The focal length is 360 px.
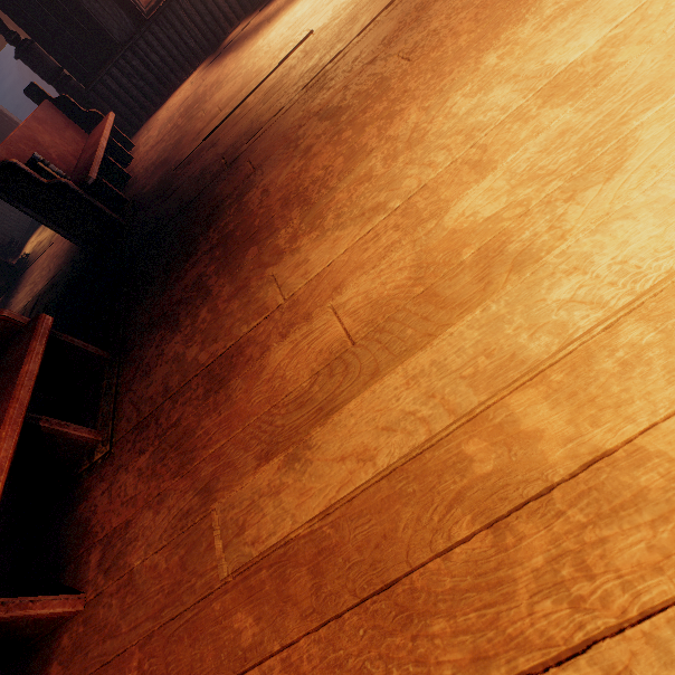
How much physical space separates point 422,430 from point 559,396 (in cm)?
37

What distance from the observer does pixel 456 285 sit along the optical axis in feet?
4.07

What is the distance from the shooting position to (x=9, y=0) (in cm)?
501

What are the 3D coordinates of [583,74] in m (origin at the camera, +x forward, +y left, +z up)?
(1.38, -0.96, 1.02)

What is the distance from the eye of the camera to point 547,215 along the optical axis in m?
1.18

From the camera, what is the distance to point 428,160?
1640 mm

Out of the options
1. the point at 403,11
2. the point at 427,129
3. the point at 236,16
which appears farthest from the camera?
the point at 236,16

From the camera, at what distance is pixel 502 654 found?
2.48 ft

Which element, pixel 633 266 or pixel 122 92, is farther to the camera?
pixel 122 92

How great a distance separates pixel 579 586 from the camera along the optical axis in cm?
74

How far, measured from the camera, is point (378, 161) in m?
1.86

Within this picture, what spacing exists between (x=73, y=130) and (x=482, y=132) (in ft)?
19.9

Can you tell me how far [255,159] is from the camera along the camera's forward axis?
2782 millimetres

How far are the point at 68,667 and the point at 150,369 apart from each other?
1.31 metres

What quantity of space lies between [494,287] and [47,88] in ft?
165

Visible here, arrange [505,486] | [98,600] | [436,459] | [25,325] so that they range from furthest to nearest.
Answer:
[25,325]
[98,600]
[436,459]
[505,486]

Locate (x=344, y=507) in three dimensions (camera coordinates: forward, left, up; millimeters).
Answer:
(1088, -22, -516)

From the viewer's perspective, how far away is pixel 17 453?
185 cm

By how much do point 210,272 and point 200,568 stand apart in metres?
1.64

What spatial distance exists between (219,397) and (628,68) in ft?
6.74

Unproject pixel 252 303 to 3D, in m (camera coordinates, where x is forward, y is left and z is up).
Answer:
(1.87, 0.45, 0.18)

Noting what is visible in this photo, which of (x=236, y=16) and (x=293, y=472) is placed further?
(x=236, y=16)

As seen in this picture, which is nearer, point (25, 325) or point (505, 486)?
point (505, 486)
